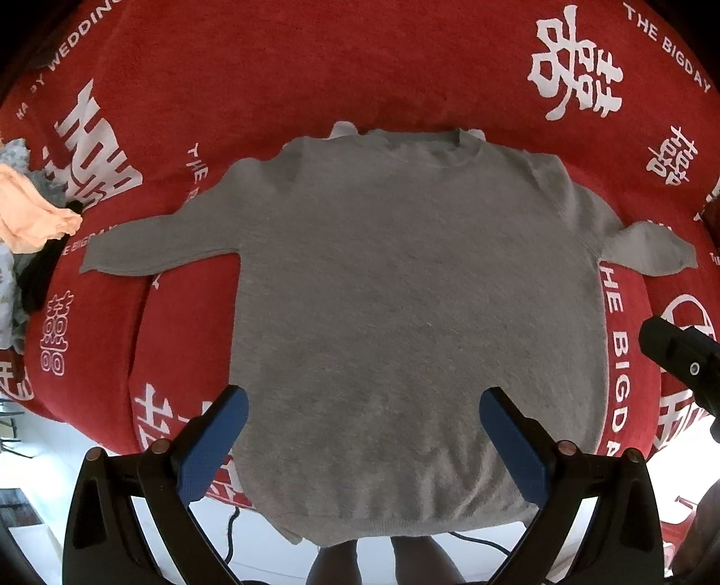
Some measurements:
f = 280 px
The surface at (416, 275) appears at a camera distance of two hundred sixty-one millimetres.
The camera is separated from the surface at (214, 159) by three hundred sixty-six millimetres.
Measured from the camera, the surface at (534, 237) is two hundred sixty-eight millimetres away.
